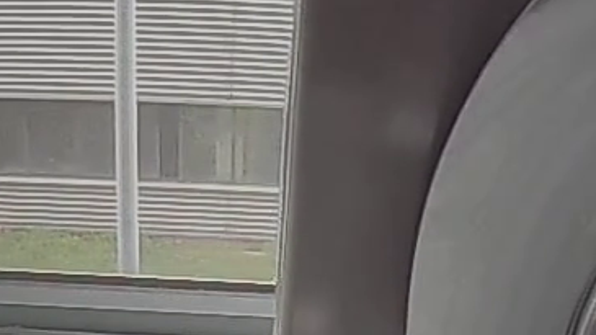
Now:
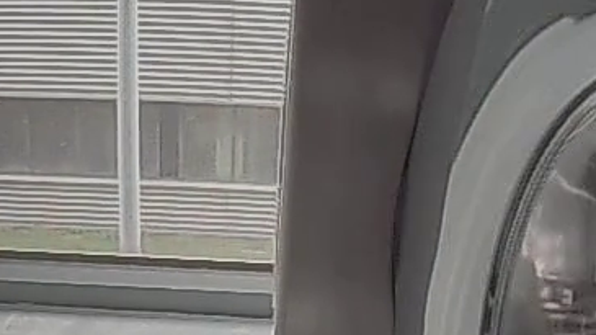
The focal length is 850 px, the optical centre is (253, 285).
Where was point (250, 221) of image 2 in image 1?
[252, 221]
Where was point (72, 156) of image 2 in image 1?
[70, 157]
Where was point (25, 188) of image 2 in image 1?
[14, 206]
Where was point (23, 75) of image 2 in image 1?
[12, 89]
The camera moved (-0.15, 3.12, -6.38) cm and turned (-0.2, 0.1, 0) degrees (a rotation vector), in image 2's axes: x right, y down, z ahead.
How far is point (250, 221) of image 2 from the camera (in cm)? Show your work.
Match in image 1: (252, 221)
Lens distortion: small
With the camera's turn undone = (252, 221) rotated by (0.2, -0.1, 0) degrees = (251, 218)
Parallax in y = 218 - 221 = -3 px, too small to triangulate
Depth ~ 132.9 cm
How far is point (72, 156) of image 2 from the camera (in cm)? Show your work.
Match in image 1: (70, 157)
Lens distortion: small
With the camera's turn undone = (70, 157) rotated by (0.2, -0.1, 0) degrees = (68, 154)
Parallax in x = 68 - 72 = -4 px, too small to triangulate
Depth ~ 129.1 cm
